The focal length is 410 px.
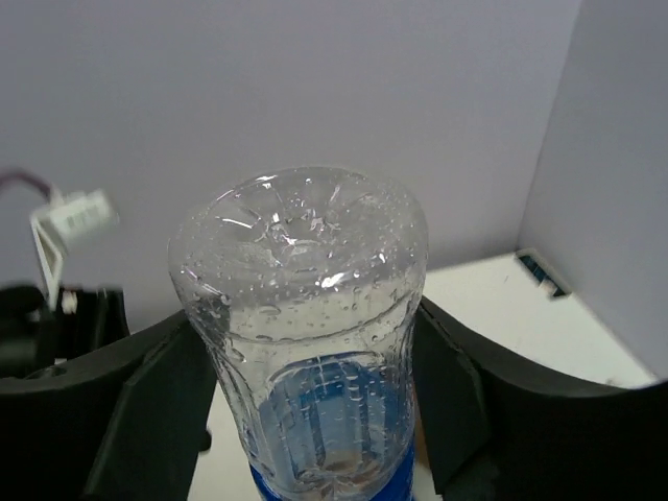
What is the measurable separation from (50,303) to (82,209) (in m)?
0.061

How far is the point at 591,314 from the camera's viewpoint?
59.0 cm

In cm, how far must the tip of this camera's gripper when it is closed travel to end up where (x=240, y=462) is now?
39.7

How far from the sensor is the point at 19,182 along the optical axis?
49.3 cm

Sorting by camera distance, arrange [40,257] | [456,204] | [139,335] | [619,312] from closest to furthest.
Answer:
[139,335] < [40,257] < [619,312] < [456,204]

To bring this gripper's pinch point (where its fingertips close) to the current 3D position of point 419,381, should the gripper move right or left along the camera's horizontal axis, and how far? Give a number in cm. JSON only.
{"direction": "right", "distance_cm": 3.2}

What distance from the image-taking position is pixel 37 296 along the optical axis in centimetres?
23.9

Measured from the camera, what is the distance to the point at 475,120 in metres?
0.582

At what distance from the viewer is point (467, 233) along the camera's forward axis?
0.708 metres

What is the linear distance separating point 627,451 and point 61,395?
72mm

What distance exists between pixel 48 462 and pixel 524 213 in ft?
2.482

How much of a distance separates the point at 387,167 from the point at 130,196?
0.354 meters

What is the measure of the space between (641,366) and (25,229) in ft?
2.690

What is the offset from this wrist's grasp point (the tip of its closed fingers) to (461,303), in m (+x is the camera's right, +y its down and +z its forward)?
(0.202, 0.055, 0.477)

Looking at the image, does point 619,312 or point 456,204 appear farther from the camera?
point 456,204

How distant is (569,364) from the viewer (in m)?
0.530

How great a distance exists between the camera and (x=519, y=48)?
0.533 meters

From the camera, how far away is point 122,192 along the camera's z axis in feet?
1.735

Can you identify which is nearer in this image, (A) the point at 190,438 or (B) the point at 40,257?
(A) the point at 190,438

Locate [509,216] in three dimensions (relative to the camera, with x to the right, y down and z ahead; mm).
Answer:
(305, -70, 708)

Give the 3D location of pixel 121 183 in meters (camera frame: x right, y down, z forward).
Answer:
(-0.273, -0.095, 0.521)

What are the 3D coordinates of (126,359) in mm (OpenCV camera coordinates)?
(-43, 21, 85)

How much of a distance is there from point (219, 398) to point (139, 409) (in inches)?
19.28

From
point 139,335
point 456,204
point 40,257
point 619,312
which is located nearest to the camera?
point 139,335

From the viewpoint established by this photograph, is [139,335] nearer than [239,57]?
Yes

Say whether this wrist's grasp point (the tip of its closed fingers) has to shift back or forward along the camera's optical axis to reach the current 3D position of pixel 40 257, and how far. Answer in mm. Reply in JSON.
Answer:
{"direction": "forward", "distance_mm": 72}

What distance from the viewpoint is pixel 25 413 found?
0.169 ft
